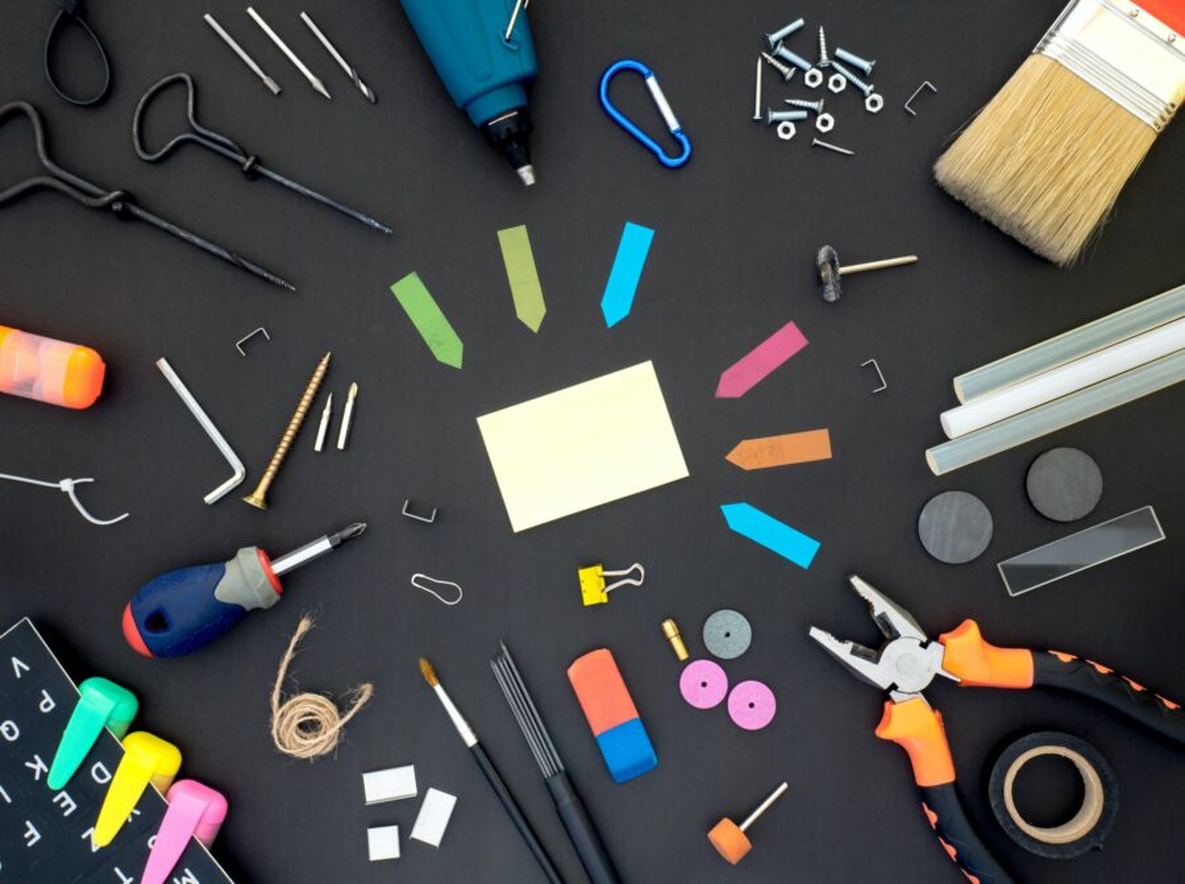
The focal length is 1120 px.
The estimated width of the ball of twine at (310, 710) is 4 centimetres.
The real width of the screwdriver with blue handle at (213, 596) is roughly 3 centimetres.
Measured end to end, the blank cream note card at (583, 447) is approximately 8 centimetres.
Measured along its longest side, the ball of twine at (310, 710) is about 6 centimetres.
